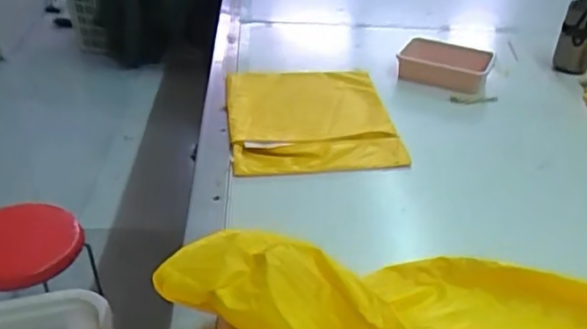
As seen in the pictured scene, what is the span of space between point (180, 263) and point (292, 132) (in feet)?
1.528

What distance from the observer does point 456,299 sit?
64.9 cm

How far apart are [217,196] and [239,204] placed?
0.066 m

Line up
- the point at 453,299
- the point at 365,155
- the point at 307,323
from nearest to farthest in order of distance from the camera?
the point at 307,323
the point at 453,299
the point at 365,155

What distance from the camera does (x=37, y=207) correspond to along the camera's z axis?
4.356ft

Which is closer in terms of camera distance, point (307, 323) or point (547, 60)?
point (307, 323)

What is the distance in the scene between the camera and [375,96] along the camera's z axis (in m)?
1.095

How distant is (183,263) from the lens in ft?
1.862

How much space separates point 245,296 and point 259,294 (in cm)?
1.5

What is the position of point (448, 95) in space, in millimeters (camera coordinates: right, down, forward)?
(291, -129, 1132)

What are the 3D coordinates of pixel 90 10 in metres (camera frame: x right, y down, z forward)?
(-0.867, -0.650, 2.605)

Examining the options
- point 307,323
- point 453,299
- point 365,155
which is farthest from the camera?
point 365,155

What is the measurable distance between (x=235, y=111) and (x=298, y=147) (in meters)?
0.165

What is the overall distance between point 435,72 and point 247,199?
1.676 feet

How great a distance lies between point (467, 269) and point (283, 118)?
1.412ft

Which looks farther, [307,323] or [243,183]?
[243,183]

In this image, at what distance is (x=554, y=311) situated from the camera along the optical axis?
25.13 inches

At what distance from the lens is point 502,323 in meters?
0.628

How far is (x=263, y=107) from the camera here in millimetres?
994

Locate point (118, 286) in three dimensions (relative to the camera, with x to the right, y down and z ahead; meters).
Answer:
(-0.554, 0.387, 1.867)

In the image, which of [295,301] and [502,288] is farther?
[502,288]

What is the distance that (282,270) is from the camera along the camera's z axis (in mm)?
549

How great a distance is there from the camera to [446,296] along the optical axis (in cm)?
65.4
